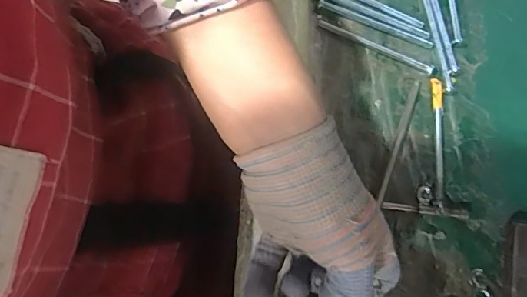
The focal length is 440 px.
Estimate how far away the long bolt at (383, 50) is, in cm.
36.9
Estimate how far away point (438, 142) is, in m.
0.35
